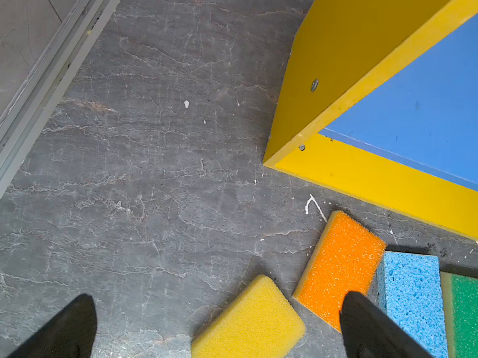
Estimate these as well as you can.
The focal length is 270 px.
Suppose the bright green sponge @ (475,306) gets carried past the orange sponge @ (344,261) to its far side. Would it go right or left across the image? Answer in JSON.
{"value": "left"}
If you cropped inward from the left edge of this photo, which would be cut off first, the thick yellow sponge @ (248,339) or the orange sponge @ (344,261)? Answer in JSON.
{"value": "the thick yellow sponge"}
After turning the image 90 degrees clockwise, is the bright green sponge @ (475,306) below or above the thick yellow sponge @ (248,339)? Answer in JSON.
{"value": "below"}
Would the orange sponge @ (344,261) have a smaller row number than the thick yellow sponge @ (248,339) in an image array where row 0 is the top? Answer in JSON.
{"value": "yes"}
